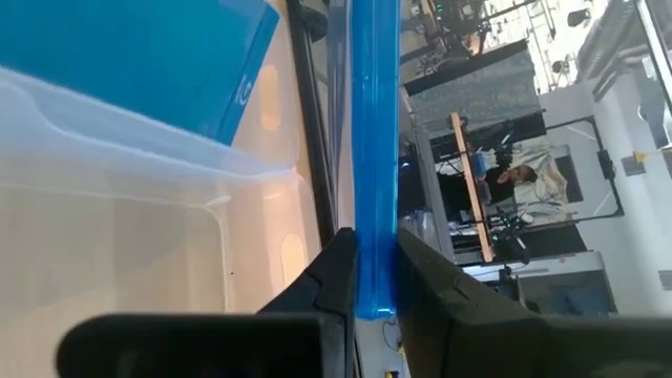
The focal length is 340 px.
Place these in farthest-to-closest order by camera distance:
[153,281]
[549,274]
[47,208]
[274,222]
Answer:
[549,274]
[274,222]
[153,281]
[47,208]

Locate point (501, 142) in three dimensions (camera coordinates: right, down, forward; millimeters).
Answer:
(1726, -476, 3506)

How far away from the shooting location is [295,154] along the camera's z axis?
40.5cm

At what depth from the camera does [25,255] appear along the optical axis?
6.43 inches

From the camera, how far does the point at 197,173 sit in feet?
0.863

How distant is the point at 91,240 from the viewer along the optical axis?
0.626 feet

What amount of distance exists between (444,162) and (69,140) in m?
3.243

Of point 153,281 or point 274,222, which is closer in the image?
point 153,281

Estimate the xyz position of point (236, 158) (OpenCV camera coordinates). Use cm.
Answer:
(-6.1, -1.9, 21.3)

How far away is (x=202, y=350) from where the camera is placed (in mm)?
35

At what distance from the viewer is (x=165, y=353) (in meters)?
0.035

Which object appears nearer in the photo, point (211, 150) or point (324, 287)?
point (324, 287)

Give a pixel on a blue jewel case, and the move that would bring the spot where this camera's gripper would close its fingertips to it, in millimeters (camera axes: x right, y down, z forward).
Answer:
(375, 147), offset (0, -29, -19)

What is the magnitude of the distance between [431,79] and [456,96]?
382 millimetres

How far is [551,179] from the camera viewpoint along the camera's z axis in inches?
131.65

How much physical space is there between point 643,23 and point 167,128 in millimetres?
4498

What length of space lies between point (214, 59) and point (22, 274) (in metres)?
0.167

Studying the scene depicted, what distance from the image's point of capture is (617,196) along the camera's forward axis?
3.152 m
